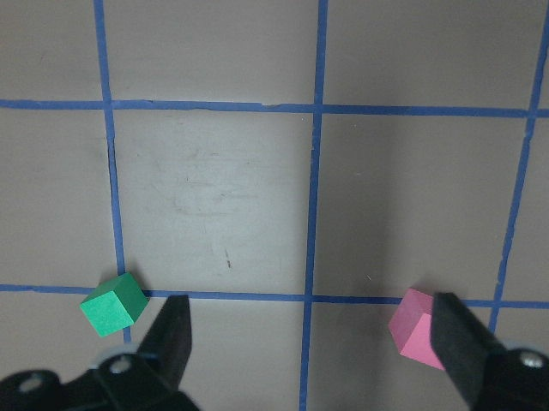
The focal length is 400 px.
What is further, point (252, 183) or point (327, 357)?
point (327, 357)

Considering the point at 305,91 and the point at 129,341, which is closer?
the point at 305,91

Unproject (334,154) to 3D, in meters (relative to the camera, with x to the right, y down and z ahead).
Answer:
(0.062, -0.058, 0.464)

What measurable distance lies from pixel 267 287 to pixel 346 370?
163 millimetres

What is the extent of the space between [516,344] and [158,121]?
0.533 metres

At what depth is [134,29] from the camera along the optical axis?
43.2 centimetres

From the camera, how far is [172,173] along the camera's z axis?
1.556 ft

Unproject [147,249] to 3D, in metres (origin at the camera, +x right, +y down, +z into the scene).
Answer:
(-0.166, 0.057, 0.501)

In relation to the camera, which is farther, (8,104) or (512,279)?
(512,279)

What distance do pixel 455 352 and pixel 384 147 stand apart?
1.182 ft

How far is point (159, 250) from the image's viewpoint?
0.501 m

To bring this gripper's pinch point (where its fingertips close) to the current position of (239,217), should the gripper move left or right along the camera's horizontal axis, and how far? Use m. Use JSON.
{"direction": "left", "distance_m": 0.062}

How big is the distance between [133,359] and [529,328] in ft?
1.847

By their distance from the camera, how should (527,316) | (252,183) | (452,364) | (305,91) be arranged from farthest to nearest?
(527,316) > (252,183) > (305,91) > (452,364)

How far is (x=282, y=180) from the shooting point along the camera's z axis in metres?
0.474

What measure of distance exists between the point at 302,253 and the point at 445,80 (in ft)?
0.845

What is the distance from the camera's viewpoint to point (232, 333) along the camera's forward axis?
53.1cm

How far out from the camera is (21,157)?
47.3 cm

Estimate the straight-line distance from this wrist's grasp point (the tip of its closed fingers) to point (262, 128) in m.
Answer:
0.325

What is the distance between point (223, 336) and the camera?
0.532 metres

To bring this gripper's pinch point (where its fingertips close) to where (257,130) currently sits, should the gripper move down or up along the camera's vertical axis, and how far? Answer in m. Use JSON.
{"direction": "up", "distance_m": 0.123}

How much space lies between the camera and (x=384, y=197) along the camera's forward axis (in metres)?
0.476

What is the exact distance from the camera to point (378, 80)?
17.36 inches

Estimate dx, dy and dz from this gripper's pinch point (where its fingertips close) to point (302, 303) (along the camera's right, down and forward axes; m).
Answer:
(0.016, 0.089, 0.357)

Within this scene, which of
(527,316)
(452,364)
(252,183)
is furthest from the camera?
(527,316)

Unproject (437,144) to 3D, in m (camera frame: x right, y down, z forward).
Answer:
(0.178, -0.069, 0.458)

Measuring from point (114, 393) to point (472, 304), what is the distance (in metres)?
0.515
